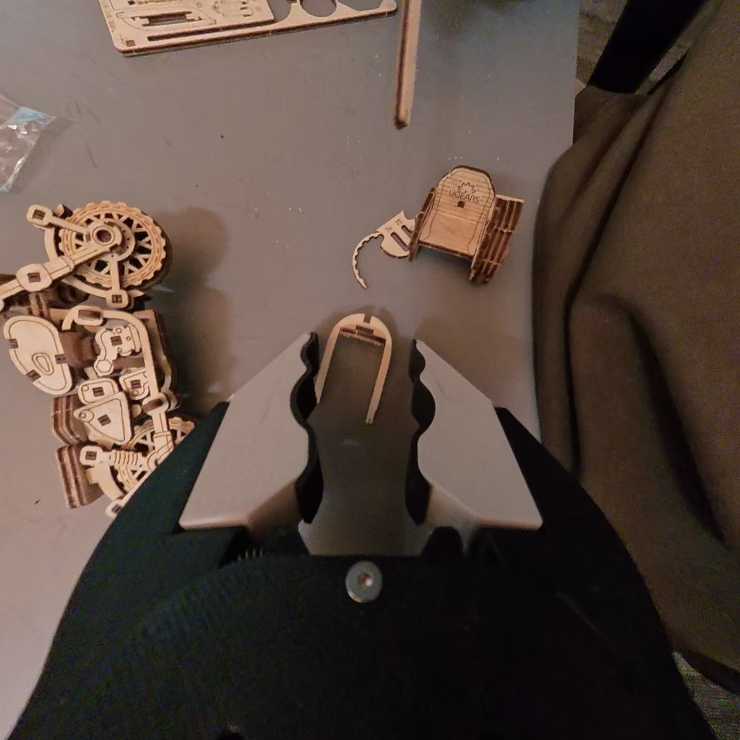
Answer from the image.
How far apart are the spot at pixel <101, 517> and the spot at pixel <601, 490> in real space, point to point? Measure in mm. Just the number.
219

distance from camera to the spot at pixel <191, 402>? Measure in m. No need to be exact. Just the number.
0.14

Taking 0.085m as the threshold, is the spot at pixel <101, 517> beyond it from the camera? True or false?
True.

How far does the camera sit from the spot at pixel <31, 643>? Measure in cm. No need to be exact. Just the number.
12

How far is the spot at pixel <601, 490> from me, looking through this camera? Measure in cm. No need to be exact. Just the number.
14

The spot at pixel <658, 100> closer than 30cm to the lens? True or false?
True.

